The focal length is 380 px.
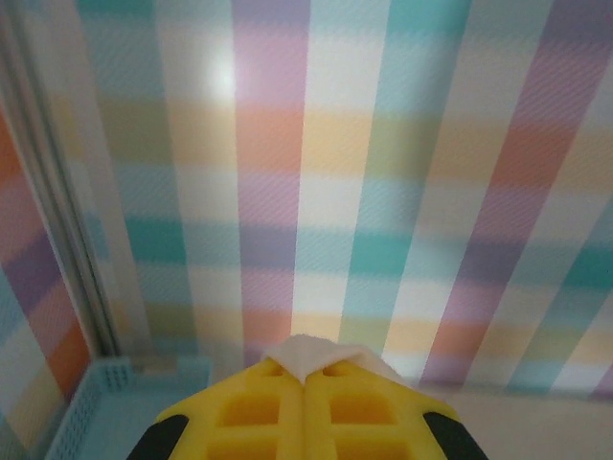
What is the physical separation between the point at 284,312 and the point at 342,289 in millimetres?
112

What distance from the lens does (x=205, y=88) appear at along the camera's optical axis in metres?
0.460

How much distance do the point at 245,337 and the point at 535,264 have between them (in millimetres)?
505

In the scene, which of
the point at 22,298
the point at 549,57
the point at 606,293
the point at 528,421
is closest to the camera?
the point at 549,57

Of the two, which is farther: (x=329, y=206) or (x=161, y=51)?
(x=329, y=206)

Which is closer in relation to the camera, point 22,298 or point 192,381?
point 22,298

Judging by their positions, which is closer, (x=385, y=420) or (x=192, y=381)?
(x=385, y=420)

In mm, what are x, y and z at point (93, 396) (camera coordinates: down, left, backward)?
(280, 352, -631)

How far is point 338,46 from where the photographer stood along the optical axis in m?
0.430

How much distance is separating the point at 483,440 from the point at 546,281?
298 mm

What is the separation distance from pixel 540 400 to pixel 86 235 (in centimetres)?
87.1

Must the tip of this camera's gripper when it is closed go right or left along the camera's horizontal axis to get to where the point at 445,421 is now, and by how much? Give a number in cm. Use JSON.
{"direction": "right", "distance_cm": 2.3}

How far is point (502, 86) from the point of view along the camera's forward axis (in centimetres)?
44.8

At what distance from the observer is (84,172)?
1.720 ft

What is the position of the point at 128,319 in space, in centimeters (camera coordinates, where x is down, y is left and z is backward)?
(16.0, 31.3, -67.9)

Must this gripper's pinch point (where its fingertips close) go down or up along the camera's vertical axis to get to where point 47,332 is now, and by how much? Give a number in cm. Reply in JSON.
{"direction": "down", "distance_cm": 11.3}

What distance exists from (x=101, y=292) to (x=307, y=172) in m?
0.414

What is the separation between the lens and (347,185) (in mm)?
525

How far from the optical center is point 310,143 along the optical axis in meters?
0.493

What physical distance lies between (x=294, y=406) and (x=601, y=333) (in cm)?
81.5

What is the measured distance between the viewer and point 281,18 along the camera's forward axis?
16.41 inches

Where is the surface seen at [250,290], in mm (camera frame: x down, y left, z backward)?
(100, 85, -633)

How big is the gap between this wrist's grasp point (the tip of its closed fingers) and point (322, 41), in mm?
420

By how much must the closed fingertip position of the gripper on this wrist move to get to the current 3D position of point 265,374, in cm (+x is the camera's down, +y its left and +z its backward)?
(-0.5, 0.8, 1.4)

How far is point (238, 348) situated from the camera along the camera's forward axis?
0.711 metres

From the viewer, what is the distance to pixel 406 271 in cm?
60.1

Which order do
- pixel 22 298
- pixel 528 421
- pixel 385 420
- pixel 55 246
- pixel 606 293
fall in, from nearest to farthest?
1. pixel 385 420
2. pixel 22 298
3. pixel 55 246
4. pixel 606 293
5. pixel 528 421
